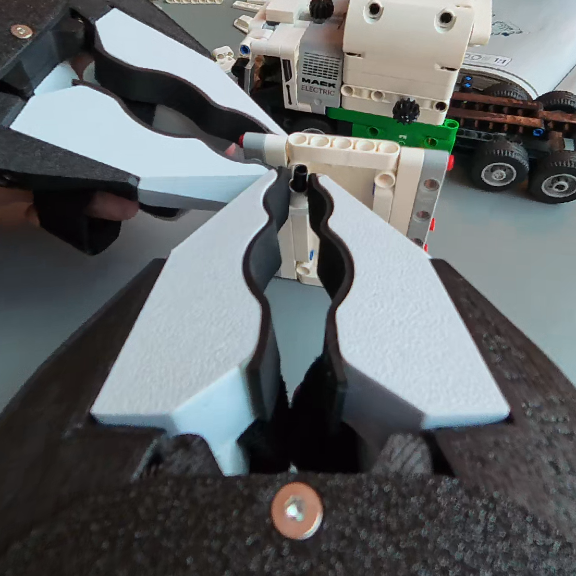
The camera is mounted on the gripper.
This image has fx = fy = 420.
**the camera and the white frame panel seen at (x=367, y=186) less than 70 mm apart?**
Nope.

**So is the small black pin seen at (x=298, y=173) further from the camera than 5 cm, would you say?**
Yep.

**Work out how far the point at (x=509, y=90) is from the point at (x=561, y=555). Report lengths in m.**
Roughly 0.262 m in a straight line.

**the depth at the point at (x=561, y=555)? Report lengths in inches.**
Its depth is about 2.0 in.

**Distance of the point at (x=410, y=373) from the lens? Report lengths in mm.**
72 mm from the camera.

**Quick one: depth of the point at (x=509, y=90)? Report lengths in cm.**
It's roughly 23.6 cm from the lens.

